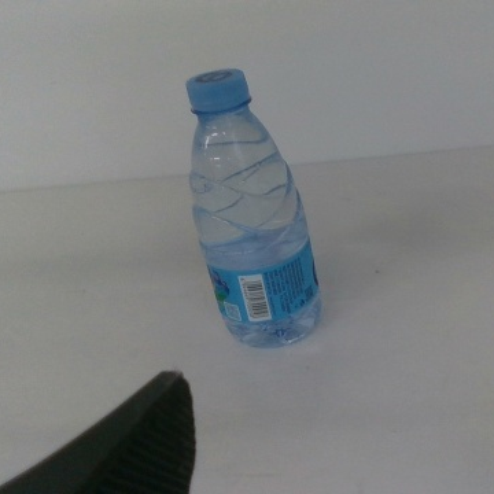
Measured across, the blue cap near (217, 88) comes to 0.030m.
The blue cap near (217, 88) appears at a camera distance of 0.315m.
